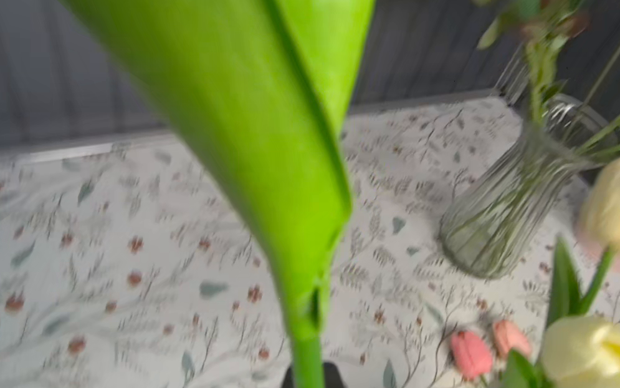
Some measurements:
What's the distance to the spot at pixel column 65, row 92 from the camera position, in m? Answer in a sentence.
In this image, the depth of the spot at pixel column 65, row 92 is roughly 0.507 meters.
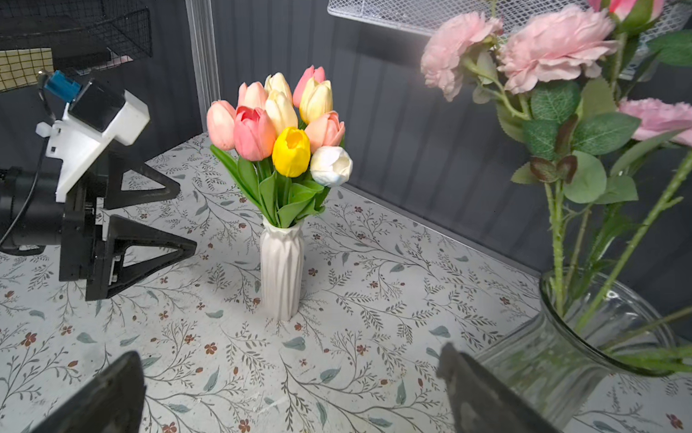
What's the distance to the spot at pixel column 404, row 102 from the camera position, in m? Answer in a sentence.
In this image, the depth of the spot at pixel column 404, row 102 is roughly 0.593 meters.
